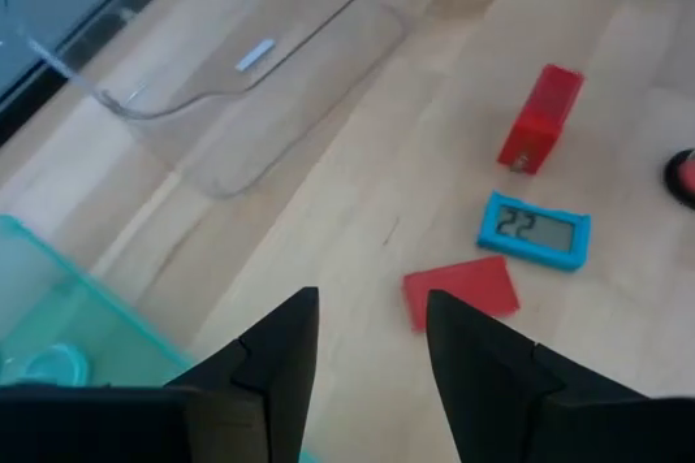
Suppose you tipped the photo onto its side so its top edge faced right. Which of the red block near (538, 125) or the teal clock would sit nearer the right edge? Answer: The red block
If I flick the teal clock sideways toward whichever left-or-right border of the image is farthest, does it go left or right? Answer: Left
